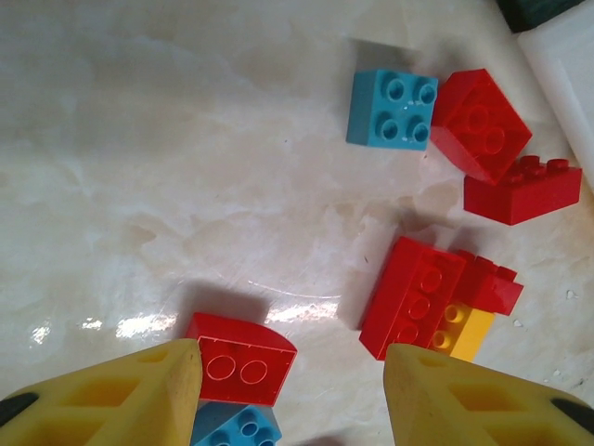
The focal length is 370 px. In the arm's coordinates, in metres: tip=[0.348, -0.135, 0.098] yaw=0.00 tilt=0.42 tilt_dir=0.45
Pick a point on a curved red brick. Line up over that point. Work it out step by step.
Curved red brick: pixel (239, 357)
Where the gripper would land: (226, 253)
Gap right in the image ≈ 0.000 m
Gap up in the image ≈ -0.042 m
Image right, in the arm's axes = (cos(yaw), sin(yaw)) = (cos(0.00), sin(0.00)) = (1.000, 0.000)
Image up, in the arm's axes = (-sin(yaw), cos(yaw)) = (0.000, 1.000)
Move = gap right × image right + gap up × image up = 0.000 × (1.000, 0.000) + (-0.042) × (0.000, 1.000) = (0.000, -0.042) m
Target = tip + move = (0.348, -0.135) + (0.000, -0.042) = (0.348, -0.177) m
Length of the move = √(0.000² + (-0.042)²) = 0.042 m
Lined up already (within 0.02 m)? 0.042 ≥ 0.02, so no
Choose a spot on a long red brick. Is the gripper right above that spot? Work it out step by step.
Long red brick: pixel (413, 295)
Where the gripper would land: (226, 253)
Gap right in the image ≈ 0.091 m
Gap up in the image ≈ -0.027 m
Image right, in the arm's axes = (cos(yaw), sin(yaw)) = (cos(0.00), sin(0.00)) = (1.000, 0.000)
Image up, in the arm's axes = (-sin(yaw), cos(yaw)) = (0.000, 1.000)
Move = gap right × image right + gap up × image up = 0.091 × (1.000, 0.000) + (-0.027) × (0.000, 1.000) = (0.091, -0.027) m
Target = tip + move = (0.348, -0.135) + (0.091, -0.027) = (0.439, -0.162) m
Length of the move = √(0.091² + (-0.027)²) = 0.095 m
Lined up (within 0.02 m)? 0.095 ≥ 0.02, so no
